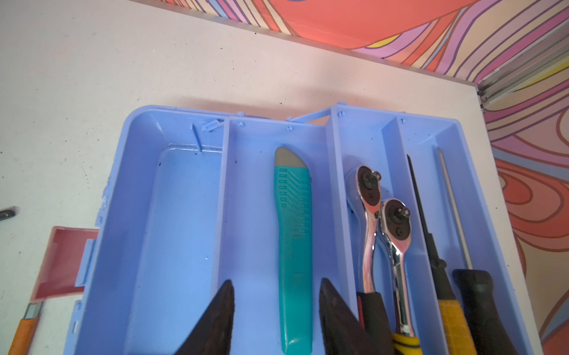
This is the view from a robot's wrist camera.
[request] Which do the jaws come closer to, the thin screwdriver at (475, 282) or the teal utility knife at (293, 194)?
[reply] the teal utility knife
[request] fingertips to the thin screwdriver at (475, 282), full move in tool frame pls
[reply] right 5.6 inches, down 1.4 inches, forward 1.2 inches
